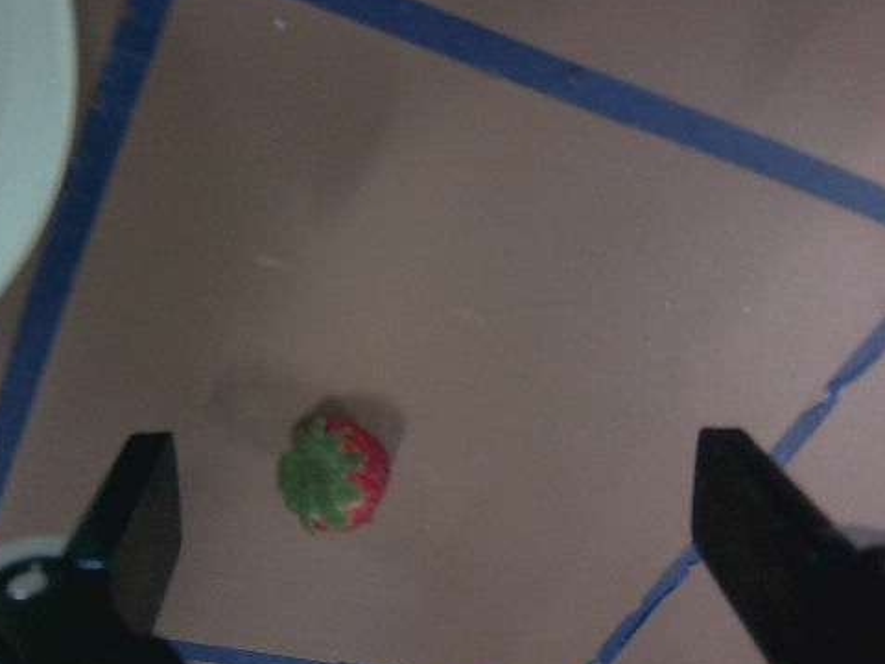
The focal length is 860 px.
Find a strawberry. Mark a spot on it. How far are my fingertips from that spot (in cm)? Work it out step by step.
Where the fingertips would meet: pixel (432, 452), depth ≈ 15.9 cm
Strawberry: pixel (332, 467), depth ≈ 23.7 cm
Ahead = object depth - fingertip depth = 23.7 - 15.9 = 7.8 cm
Right of the fingertips ≈ -2.2 cm
Down from the fingertips ≈ 2.3 cm
Distance = sqrt(ahead^2 + right^2 + down^2) = sqrt(7.8^2 + (-2.2)^2 + 2.3^2) = 8.4 cm
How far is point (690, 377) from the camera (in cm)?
26.7
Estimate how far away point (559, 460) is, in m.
0.278
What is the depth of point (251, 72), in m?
0.201
